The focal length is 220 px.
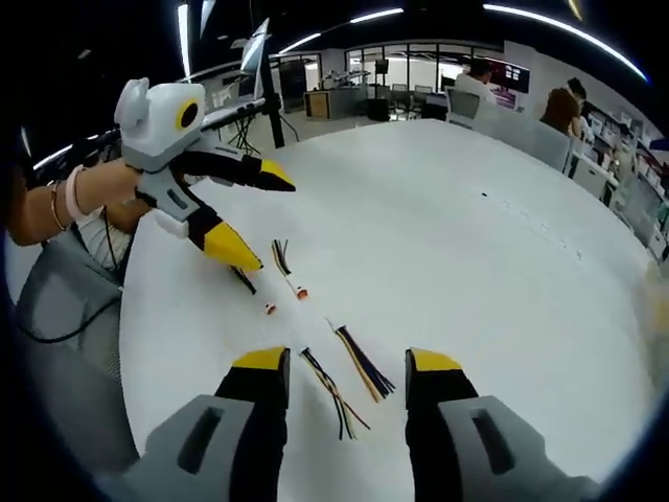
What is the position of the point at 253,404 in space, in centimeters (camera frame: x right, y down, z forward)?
(-3.2, 5.4, 6.0)

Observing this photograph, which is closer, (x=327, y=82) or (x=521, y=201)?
(x=521, y=201)

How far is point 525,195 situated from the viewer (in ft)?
1.065

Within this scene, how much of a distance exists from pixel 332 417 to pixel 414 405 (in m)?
0.084

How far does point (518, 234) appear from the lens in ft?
0.794

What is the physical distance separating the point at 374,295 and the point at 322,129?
432.3cm

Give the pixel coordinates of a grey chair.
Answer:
[63,314]

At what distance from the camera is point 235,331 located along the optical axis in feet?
0.577

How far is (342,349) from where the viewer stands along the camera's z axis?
16.2 centimetres

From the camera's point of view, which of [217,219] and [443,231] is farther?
[443,231]

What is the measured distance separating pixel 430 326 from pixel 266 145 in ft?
11.227

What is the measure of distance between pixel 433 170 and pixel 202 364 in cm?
46.4

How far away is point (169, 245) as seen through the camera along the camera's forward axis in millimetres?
279

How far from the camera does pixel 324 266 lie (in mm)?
227

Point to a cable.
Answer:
(280, 256)

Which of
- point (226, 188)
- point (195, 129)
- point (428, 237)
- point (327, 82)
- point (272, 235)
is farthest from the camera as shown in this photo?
point (327, 82)

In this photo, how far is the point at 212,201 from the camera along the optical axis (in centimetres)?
36.3

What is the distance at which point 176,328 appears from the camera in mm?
174

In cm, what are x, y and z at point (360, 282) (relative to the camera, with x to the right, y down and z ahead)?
(1.7, 2.8, 20.9)
